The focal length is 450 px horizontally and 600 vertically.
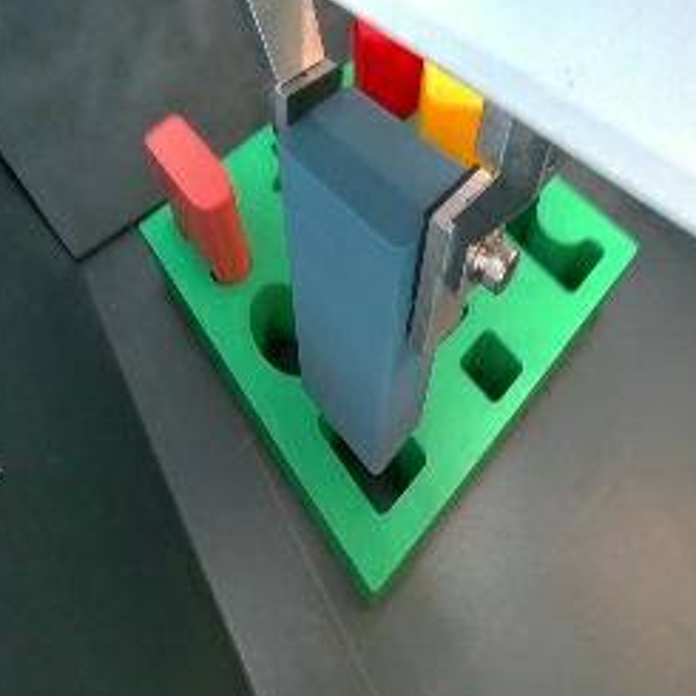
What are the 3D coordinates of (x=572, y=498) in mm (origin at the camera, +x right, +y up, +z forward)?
(136, -69, 271)

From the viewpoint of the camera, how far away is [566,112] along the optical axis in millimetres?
66

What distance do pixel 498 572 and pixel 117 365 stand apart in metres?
0.269

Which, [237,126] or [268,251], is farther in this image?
[237,126]

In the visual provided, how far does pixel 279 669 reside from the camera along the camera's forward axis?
23.6cm

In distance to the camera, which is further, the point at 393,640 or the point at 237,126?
the point at 237,126

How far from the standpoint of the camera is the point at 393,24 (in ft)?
0.270

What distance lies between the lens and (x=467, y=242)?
0.110m

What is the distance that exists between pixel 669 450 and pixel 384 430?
8.47 inches

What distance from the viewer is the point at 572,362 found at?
307 millimetres

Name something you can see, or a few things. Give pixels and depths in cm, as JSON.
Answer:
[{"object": "green board", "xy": [302, 430], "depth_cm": 23.7}]

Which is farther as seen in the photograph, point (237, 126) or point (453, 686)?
point (237, 126)

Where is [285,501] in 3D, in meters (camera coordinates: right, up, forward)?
(-0.038, -0.071, 0.272)

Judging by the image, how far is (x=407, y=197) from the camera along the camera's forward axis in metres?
0.123

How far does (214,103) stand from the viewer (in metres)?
0.371

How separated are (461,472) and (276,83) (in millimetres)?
163

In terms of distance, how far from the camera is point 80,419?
0.774 ft

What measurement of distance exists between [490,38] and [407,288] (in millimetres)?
60
